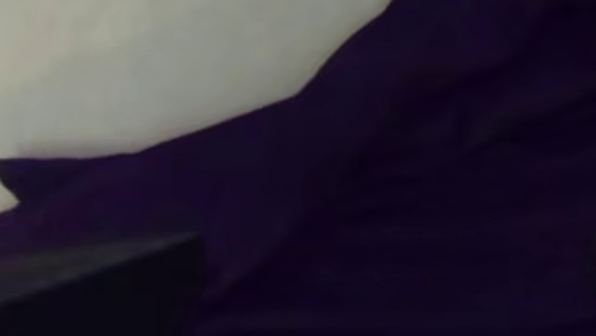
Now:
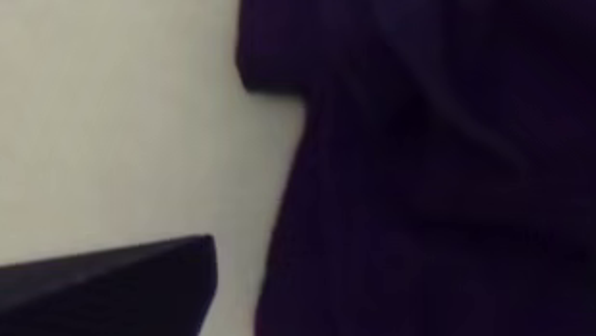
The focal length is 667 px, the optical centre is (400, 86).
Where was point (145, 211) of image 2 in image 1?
out of view
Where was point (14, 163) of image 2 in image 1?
out of view
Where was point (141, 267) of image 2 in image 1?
on the gripper
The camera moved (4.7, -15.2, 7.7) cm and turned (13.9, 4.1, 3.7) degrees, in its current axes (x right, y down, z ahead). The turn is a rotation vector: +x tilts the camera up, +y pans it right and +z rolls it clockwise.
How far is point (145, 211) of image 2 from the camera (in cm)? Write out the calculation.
Same point in image 1: out of view, so can't triangulate
Depth ≈ 19.8 cm
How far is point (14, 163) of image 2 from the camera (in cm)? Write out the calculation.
Same point in image 1: out of view, so can't triangulate
Depth ≈ 19.9 cm
